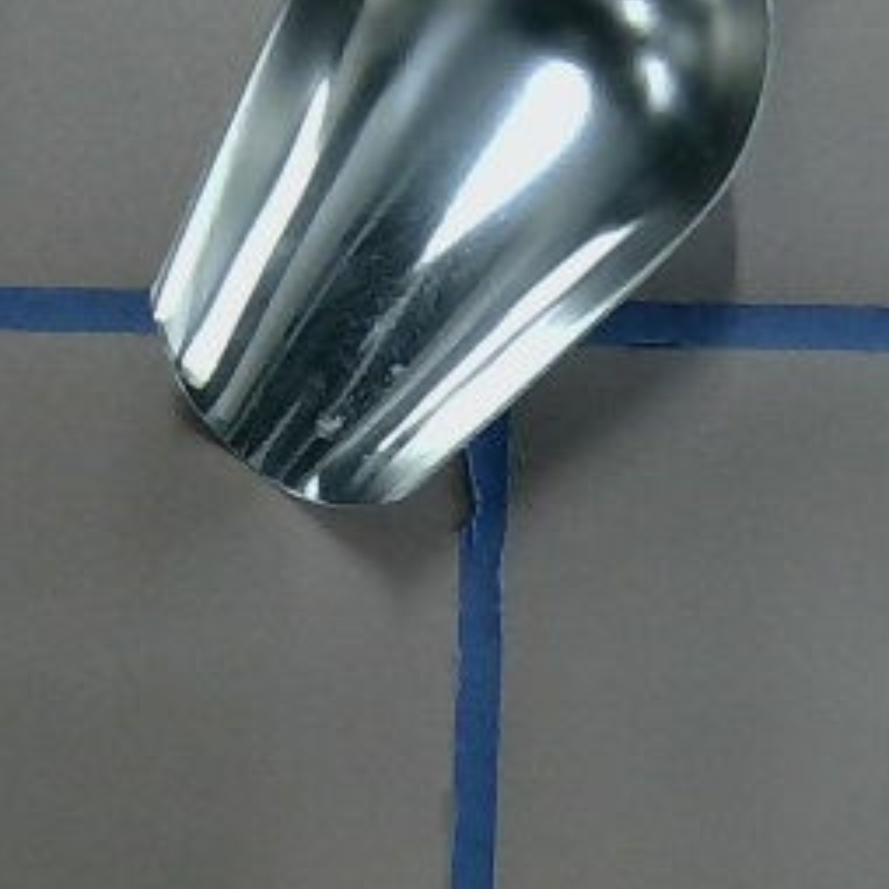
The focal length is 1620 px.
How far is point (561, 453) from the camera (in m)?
0.361
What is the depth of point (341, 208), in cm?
34.4
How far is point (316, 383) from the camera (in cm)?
34.9
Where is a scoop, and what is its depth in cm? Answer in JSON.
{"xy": [505, 92], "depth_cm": 34.0}
